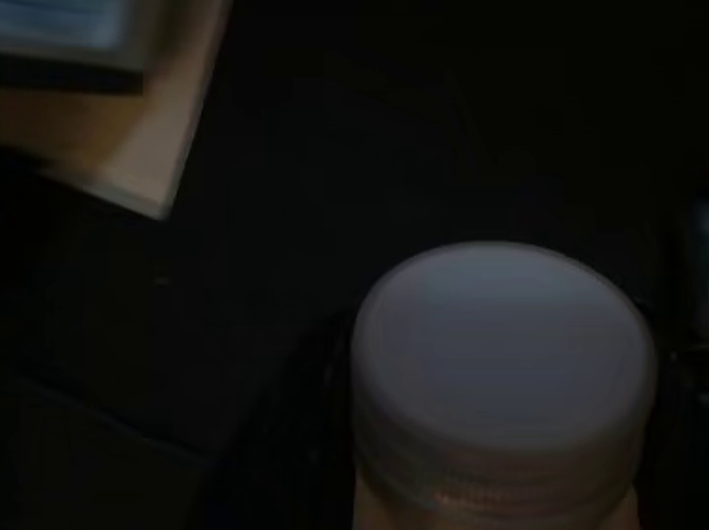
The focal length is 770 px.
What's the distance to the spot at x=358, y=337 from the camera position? ~88 millimeters.
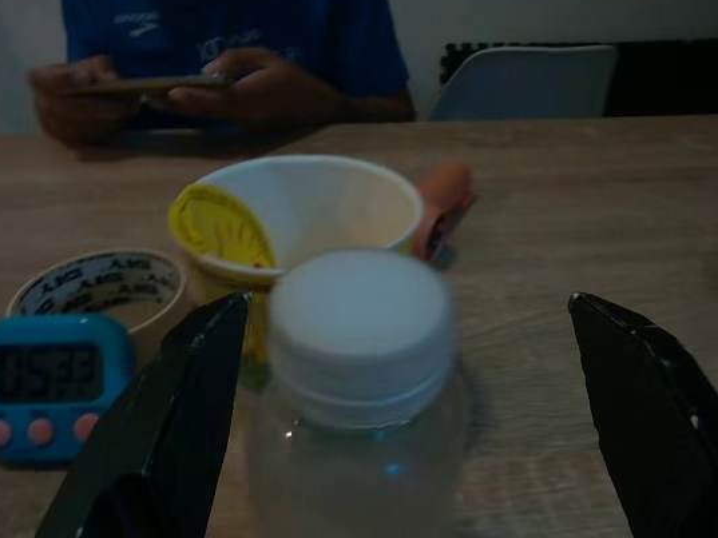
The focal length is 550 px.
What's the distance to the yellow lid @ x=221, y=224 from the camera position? ~208 millimeters.
